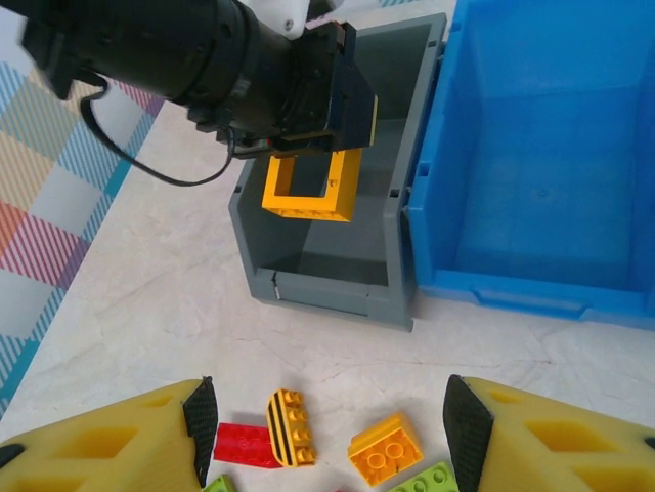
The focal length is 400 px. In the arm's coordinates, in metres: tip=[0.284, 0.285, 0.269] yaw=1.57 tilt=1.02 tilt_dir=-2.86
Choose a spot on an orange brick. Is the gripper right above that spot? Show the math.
Orange brick: pixel (385, 448)
Spot straight below the gripper: (469, 444)
Offset right in the image ≈ -0.058 m
Offset up in the image ≈ -0.002 m
Image right, in the arm's axes = (cos(yaw), sin(yaw)) = (cos(1.57), sin(1.57)) = (0.001, 1.000)
Image up, in the arm's axes = (-sin(yaw), cos(yaw)) = (-1.000, 0.001)
Move = offset right * image right + offset up * image up = -0.058 * (0.001, 1.000) + (-0.002) * (-1.000, 0.001) = (0.002, -0.058) m
Target = tip + move = (0.284, 0.285) + (0.002, -0.058) = (0.286, 0.227) m
Length of the move = sqrt(0.002^2 + (-0.058)^2) = 0.058 m
Lined up (within 0.02 m)? 0.058 >= 0.02, so no
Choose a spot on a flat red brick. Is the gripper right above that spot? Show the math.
Flat red brick: pixel (246, 444)
Spot straight below the gripper: (469, 444)
Offset right in the image ≈ -0.187 m
Offset up in the image ≈ 0.004 m
Image right, in the arm's axes = (cos(yaw), sin(yaw)) = (cos(1.57), sin(1.57)) = (0.001, 1.000)
Image up, in the arm's axes = (-sin(yaw), cos(yaw)) = (-1.000, 0.001)
Move = offset right * image right + offset up * image up = -0.187 * (0.001, 1.000) + 0.004 * (-1.000, 0.001) = (-0.004, -0.187) m
Target = tip + move = (0.284, 0.285) + (-0.004, -0.187) = (0.280, 0.098) m
Length of the move = sqrt((-0.004)^2 + (-0.187)^2) = 0.187 m
Lined up (within 0.02 m)? 0.187 >= 0.02, so no
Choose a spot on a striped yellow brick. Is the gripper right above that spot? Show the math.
Striped yellow brick: pixel (289, 428)
Spot straight below the gripper: (469, 444)
Offset right in the image ≈ -0.136 m
Offset up in the image ≈ 0.014 m
Image right, in the arm's axes = (cos(yaw), sin(yaw)) = (cos(1.57), sin(1.57)) = (0.001, 1.000)
Image up, in the arm's axes = (-sin(yaw), cos(yaw)) = (-1.000, 0.001)
Move = offset right * image right + offset up * image up = -0.136 * (0.001, 1.000) + 0.014 * (-1.000, 0.001) = (-0.014, -0.136) m
Target = tip + move = (0.284, 0.285) + (-0.014, -0.136) = (0.270, 0.149) m
Length of the move = sqrt((-0.014)^2 + (-0.136)^2) = 0.137 m
Lined up (within 0.02 m)? 0.137 >= 0.02, so no
